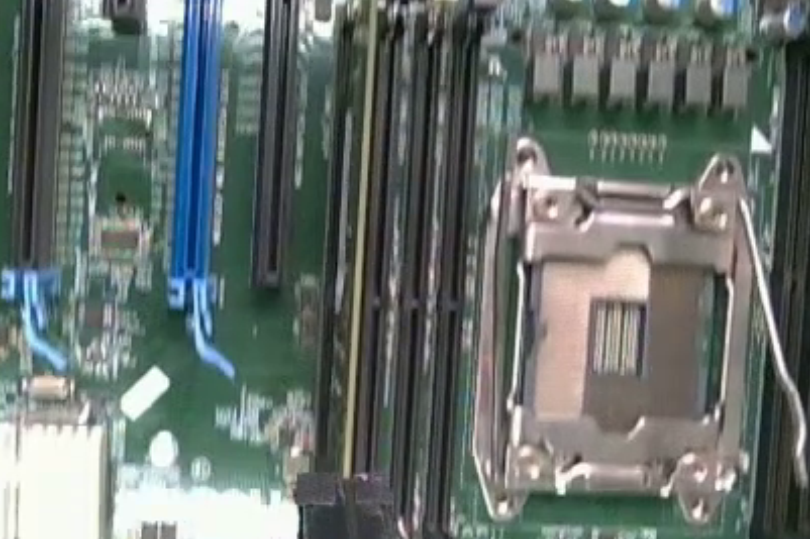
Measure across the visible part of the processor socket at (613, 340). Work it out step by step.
True size: about 8.4 cm
Endpoints: (607, 492), (621, 183)
Size in pixels = sqrt((621 - 607)^2 + (492 - 183)^2) = 309 px
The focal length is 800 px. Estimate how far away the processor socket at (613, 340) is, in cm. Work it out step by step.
Distance = focal length * true size / size in pixels = 800 * 8.4 / 309 = 21.7 cm
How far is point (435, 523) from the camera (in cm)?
21.4
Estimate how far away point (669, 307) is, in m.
0.216
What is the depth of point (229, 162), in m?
0.209
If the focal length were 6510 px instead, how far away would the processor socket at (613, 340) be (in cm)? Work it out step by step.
Distance = focal length * true size / size in pixels = 6510 * 8.4 / 309 = 177.0 cm
